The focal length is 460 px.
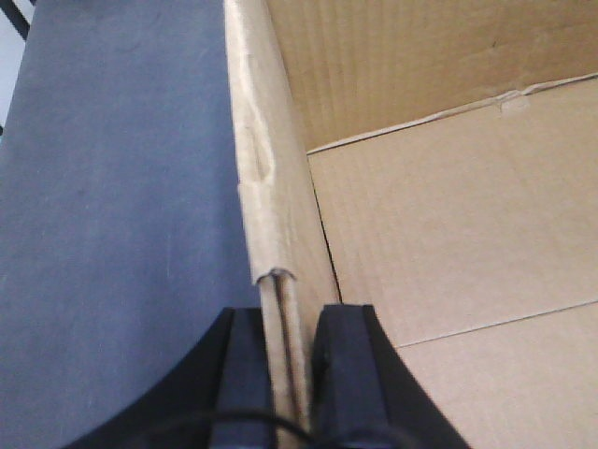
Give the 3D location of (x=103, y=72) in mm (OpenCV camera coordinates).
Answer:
(-276, -196, 696)

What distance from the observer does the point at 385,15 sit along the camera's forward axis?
252 millimetres

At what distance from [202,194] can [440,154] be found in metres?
0.302

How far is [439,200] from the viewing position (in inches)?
12.07

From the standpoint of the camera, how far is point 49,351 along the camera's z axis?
0.476 m

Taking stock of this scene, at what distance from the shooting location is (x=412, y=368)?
0.904 ft

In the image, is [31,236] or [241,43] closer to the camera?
[241,43]

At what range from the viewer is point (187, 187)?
555 millimetres

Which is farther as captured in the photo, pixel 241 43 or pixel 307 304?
pixel 241 43

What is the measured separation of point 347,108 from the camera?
308mm

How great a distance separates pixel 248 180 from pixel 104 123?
0.600 meters

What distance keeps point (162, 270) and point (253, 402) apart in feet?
1.479

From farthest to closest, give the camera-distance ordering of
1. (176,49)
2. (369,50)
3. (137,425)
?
1. (176,49)
2. (369,50)
3. (137,425)

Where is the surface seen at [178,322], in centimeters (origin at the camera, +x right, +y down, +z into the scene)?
(-11.0, 11.9, 46.8)

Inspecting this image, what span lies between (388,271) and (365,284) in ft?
0.054

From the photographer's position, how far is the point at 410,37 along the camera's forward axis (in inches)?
10.50

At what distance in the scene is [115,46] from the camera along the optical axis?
72.7 centimetres

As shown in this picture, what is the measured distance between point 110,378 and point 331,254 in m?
0.280

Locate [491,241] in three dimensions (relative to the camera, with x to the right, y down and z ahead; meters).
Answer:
(0.125, 0.023, 0.285)

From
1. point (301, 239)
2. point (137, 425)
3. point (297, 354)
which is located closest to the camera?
point (137, 425)

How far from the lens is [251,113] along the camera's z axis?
0.113 metres

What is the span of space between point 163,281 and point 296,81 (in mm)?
304

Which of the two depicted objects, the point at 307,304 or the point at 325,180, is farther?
the point at 325,180
